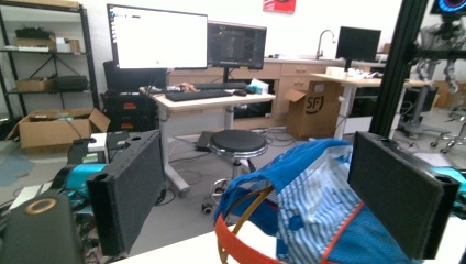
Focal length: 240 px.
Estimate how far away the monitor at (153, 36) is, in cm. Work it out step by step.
Real span ≈ 58.0 cm
Endpoints: (111, 36), (206, 36)
Span in pixels = 206 - 111 = 95 px
Depth = focal length * real span / span in pixels = 240 * 58.0 / 95 = 146.5 cm
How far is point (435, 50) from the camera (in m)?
1.059
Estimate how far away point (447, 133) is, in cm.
285.4
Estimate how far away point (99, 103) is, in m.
2.591
